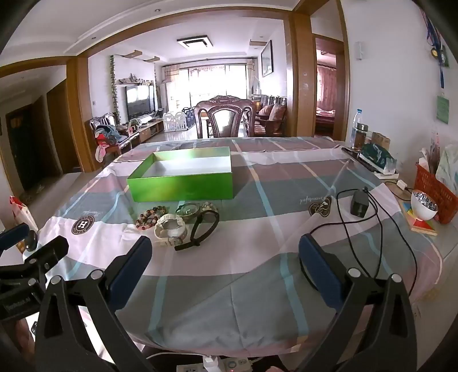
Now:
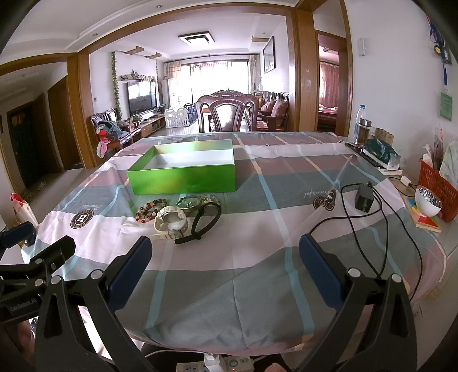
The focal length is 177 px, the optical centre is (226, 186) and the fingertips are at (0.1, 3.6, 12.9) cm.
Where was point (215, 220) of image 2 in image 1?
[214, 227]
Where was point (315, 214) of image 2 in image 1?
[311, 220]
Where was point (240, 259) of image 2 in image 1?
[237, 264]
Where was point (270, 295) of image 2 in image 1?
[266, 298]
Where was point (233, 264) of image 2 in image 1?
[230, 269]
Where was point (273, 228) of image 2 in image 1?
[270, 234]
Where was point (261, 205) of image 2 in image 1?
[258, 212]
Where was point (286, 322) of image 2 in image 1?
[282, 324]
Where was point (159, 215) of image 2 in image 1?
[159, 222]
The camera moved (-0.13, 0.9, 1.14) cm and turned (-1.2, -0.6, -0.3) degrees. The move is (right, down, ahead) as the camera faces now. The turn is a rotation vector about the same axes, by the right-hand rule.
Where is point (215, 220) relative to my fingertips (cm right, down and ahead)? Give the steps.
Same point in image 1: (214, 227)
Lens distortion: small
With the camera's turn undone = (214, 227) rotated by (1.2, 0.6, 0.3) degrees = (216, 223)
Parallax in y = 223 - 220 = 3 px, too small to triangulate
Depth by eye ~ 32.9 cm
Right of the camera ~ -2.1 cm
Down from the camera ~ 6.5 cm
From the fingertips = (right, down, depth) - fingertips = (-2.1, 6.5, 32.9) - (0.1, 3.6, 12.9) = (-2.2, 2.9, 20.0) cm
Is that point where the fingertips would close? no
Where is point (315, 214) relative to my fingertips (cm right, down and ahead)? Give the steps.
Same point in image 1: (311, 220)
Lens distortion: too large to triangulate
Depth by eye ~ 32.5 cm
Right of the camera ~ 18.1 cm
Down from the camera ~ 5.8 cm
From the fingertips = (right, down, depth) - fingertips = (18.1, 5.8, 32.5) - (0.1, 3.6, 12.9) = (18.0, 2.2, 19.6) cm
Is that point where the fingertips would close? no
